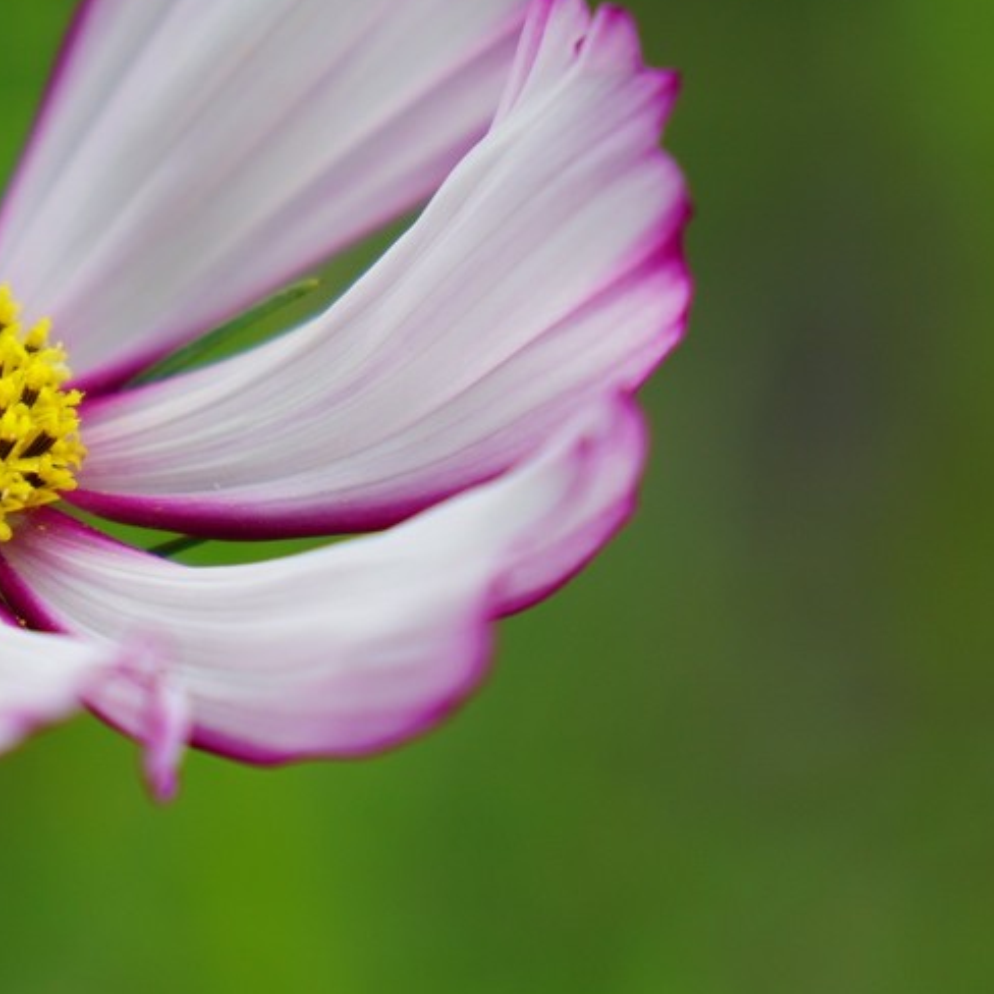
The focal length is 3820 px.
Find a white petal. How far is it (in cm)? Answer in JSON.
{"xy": [335, 603], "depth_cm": 15.0}
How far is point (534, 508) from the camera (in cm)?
14.2
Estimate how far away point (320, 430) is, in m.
0.168
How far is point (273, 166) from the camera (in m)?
0.181
